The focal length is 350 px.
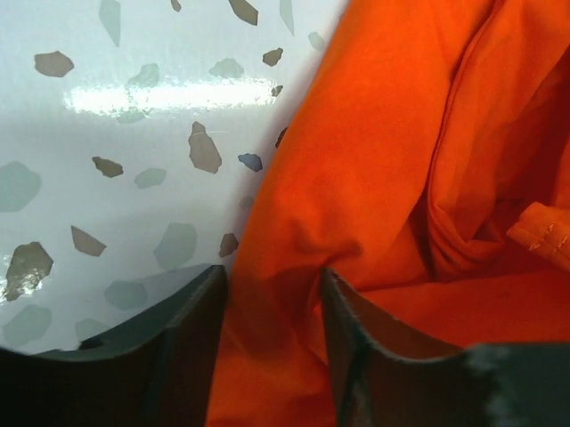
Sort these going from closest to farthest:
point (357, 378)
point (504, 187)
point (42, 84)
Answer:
1. point (357, 378)
2. point (42, 84)
3. point (504, 187)

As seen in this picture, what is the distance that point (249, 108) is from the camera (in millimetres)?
145

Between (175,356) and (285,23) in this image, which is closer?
(175,356)

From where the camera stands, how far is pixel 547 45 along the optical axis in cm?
17.1

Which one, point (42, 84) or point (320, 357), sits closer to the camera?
point (42, 84)

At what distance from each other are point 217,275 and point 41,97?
0.271 feet

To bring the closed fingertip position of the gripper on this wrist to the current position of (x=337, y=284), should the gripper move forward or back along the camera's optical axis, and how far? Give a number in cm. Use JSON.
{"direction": "back", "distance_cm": 2.9}

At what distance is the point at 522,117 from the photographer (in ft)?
0.613

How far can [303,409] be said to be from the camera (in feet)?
0.501

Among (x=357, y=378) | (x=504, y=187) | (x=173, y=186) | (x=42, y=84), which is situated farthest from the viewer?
(x=504, y=187)

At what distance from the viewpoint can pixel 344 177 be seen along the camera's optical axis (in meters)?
0.146

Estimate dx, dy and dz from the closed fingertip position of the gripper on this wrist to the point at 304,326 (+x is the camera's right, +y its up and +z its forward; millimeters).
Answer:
(14, -23, 1)

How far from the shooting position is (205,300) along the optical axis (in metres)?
0.110

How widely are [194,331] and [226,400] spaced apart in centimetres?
6.8

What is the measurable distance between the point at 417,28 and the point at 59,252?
0.169 metres

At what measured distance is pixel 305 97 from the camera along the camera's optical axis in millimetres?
149

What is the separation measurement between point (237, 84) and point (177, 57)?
0.025 m

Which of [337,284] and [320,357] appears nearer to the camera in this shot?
[337,284]

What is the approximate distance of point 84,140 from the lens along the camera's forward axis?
11.8 centimetres

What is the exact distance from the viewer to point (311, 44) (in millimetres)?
155

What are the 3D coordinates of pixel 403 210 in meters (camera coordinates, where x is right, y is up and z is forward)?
(0.053, 0.003, 0.162)

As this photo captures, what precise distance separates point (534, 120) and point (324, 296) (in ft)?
0.523

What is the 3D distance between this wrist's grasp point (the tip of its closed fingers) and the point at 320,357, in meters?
0.042

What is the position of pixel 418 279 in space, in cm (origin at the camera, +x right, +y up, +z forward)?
(7.0, -3.5, 19.0)

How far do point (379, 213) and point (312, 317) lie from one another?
0.054 m

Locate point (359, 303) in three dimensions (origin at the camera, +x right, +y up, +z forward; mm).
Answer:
(20, -25, 100)

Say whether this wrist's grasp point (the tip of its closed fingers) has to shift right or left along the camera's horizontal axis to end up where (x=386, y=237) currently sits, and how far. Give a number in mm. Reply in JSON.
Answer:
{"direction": "right", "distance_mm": 52}
